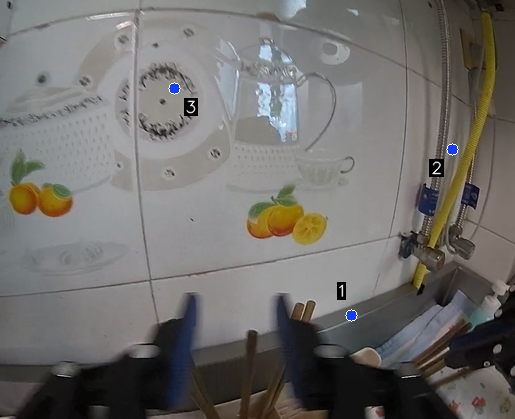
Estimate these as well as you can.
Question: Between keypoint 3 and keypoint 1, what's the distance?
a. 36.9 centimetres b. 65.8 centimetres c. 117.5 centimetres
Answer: a

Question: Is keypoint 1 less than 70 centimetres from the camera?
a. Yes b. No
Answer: a

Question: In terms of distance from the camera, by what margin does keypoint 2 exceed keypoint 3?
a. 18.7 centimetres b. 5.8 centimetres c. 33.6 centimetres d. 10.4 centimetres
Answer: a

